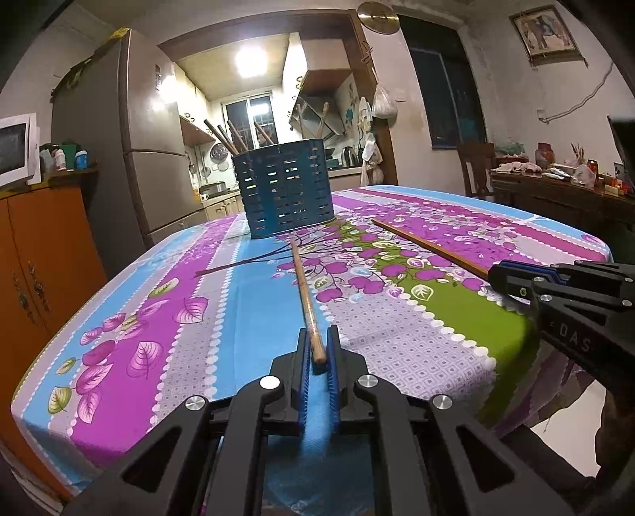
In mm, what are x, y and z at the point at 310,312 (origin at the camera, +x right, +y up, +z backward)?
(-4, -27, -158)

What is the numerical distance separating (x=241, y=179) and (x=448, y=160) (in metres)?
1.847

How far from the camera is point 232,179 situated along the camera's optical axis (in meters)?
3.339

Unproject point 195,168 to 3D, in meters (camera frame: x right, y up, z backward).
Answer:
(-1.739, 1.472, -2.989)

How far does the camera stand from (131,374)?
12.4cm

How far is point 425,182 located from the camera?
1608 mm

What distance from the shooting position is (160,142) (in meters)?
0.875

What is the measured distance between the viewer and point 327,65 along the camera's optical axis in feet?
4.667

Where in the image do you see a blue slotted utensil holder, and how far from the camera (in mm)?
(285, 191), 363 mm

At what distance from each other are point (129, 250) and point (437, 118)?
2.181 m

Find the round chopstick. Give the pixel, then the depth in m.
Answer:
[303, 286], 0.193 m

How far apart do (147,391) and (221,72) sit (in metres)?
3.237

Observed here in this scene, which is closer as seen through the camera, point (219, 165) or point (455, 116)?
point (455, 116)

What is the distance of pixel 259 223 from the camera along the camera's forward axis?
0.378 meters

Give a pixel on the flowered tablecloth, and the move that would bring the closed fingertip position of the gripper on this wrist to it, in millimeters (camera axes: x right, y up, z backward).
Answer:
(158, 318), offset (-151, -11, -65)

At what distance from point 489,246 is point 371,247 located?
131 millimetres

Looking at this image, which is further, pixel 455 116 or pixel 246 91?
pixel 246 91

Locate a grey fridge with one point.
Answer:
[118,151]

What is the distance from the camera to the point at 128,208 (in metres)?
0.744

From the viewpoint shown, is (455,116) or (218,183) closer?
(455,116)

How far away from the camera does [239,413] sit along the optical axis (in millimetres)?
63

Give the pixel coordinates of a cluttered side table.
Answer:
(563,191)
